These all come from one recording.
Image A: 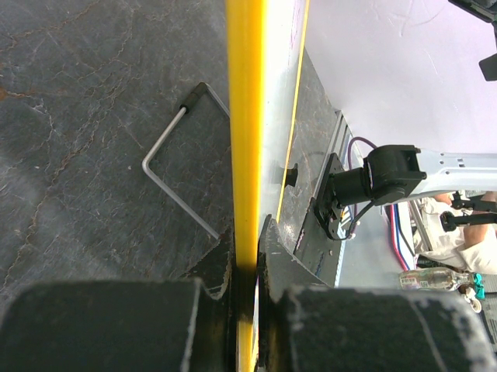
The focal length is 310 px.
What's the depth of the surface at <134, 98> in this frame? 253mm
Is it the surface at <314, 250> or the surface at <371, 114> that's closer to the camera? the surface at <314, 250>
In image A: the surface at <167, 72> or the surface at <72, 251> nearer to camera the surface at <72, 251>
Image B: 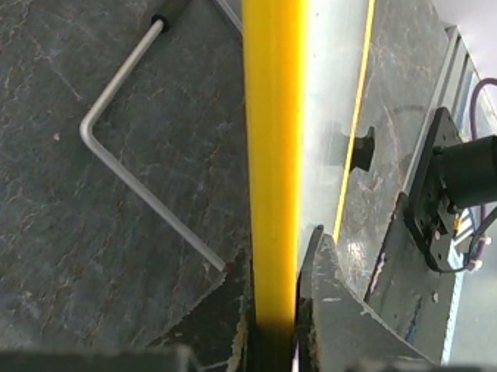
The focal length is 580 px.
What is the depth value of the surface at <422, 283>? 481mm
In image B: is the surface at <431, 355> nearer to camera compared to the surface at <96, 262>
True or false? false
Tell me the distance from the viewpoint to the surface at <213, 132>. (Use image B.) 315mm
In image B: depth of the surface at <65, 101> 245mm
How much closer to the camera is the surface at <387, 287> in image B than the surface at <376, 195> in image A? 86mm
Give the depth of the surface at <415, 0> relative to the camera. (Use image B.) 656mm
